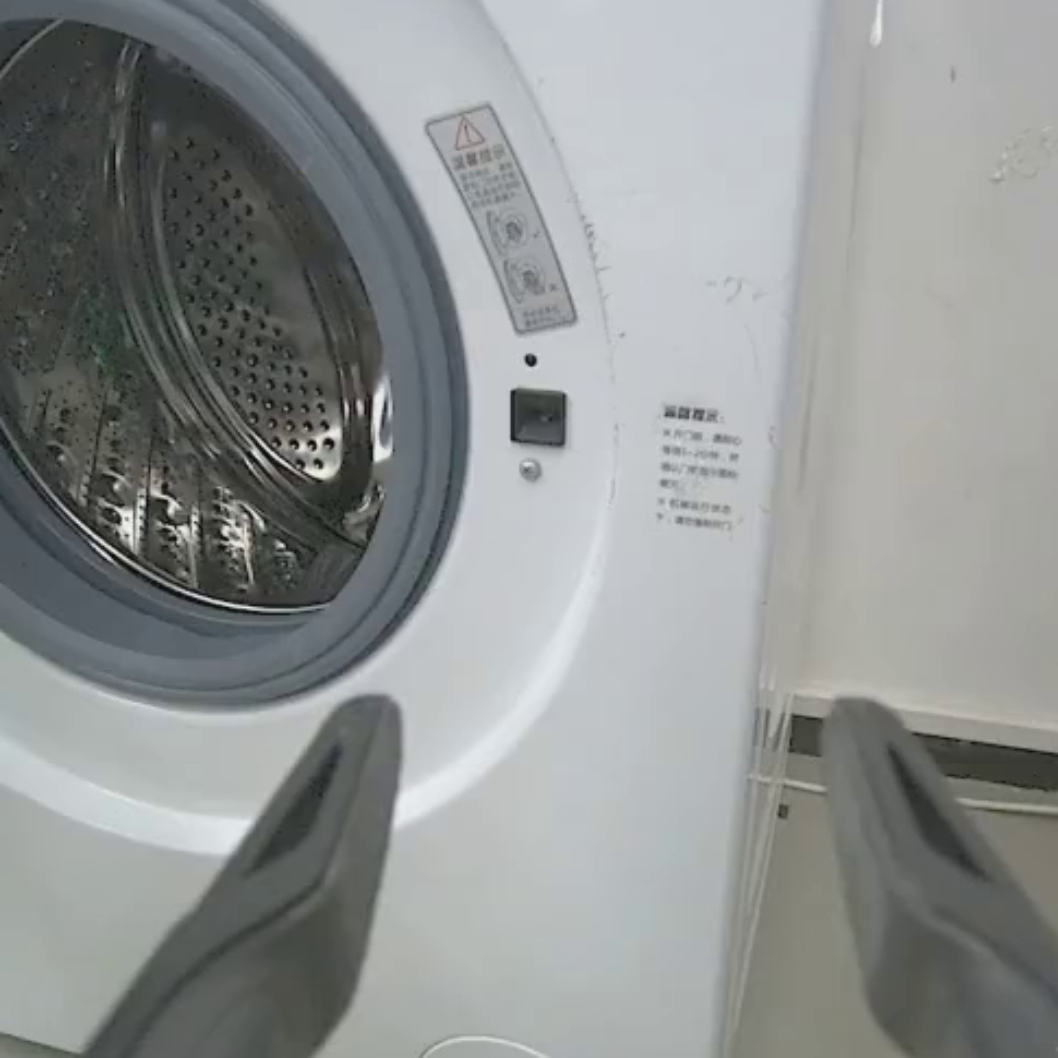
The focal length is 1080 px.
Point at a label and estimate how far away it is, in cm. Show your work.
Location: (465, 134)
Edges: (457, 111), (553, 326)
Size in the image = sqrt((553 - 457)^2 + (326 - 111)^2) = 235 px
True size ≈ 8.1 cm
Distance from the camera = focal length * true size / size in the image = 1080 * 8.1 / 235 = 37.2 cm
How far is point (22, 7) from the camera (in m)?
0.403
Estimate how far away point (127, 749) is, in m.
0.577
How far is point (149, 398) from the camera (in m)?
0.696
